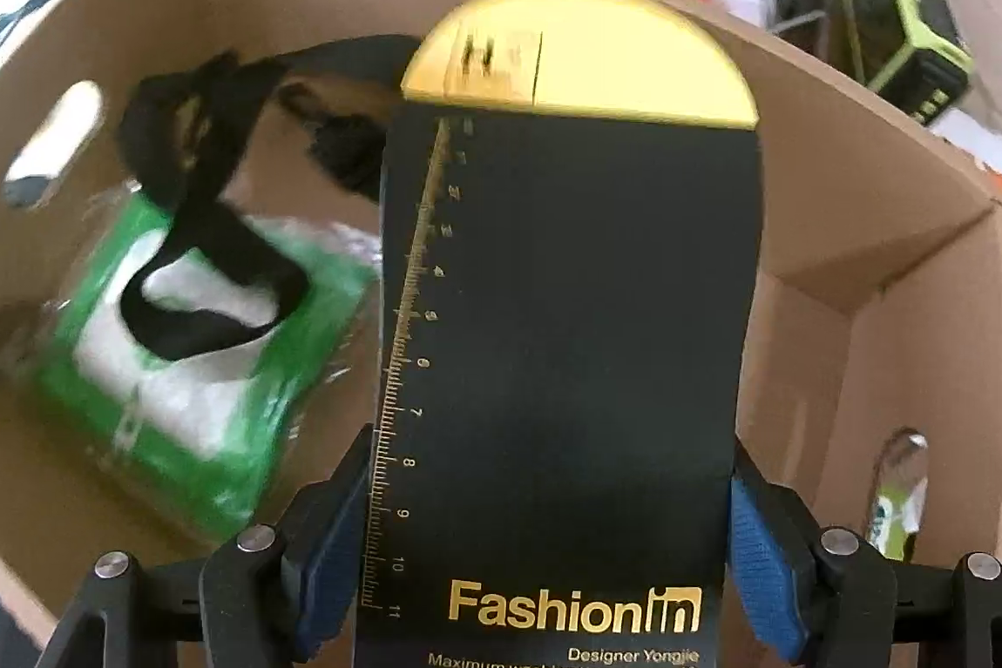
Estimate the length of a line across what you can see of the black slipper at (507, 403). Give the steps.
Actual size ≈ 7.2 cm
Edges: (381, 395), (735, 418)
Size in pixels = √((735 − 381)² + (418 − 395)²) = 355 px
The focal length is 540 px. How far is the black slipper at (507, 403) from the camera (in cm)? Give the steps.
Distance from the camera = focal length × actual size ÷ size in pixels = 540 × 7.2 ÷ 355 = 11.0 cm
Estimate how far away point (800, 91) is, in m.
0.155
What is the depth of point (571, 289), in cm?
11.1
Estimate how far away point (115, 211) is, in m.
0.197
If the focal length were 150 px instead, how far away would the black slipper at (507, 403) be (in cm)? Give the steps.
Distance from the camera = focal length × actual size ÷ size in pixels = 150 × 7.2 ÷ 355 = 3.0 cm
